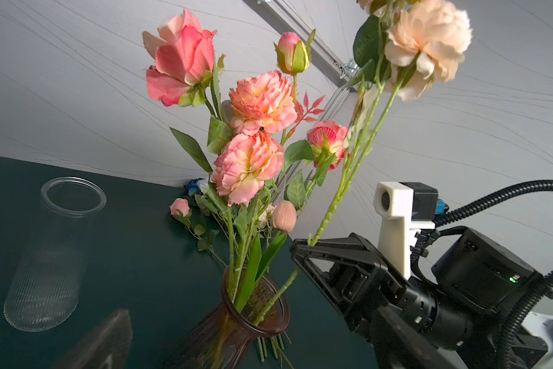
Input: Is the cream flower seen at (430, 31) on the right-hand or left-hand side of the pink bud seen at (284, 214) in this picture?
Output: right
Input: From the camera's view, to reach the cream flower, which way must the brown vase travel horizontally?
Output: right
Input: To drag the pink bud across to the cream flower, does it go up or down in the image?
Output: up
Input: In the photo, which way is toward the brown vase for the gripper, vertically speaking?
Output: down
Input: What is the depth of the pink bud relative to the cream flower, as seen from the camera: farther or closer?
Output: farther
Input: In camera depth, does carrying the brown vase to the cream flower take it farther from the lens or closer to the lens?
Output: closer
